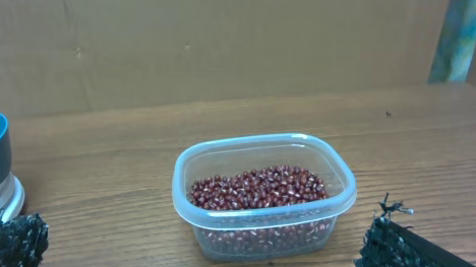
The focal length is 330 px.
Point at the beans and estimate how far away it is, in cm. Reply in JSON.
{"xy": [261, 189], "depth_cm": 32.6}
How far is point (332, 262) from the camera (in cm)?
29.2
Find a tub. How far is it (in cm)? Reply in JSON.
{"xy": [189, 160], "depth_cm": 33.3}
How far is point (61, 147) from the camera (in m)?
0.510
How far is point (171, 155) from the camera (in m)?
0.468
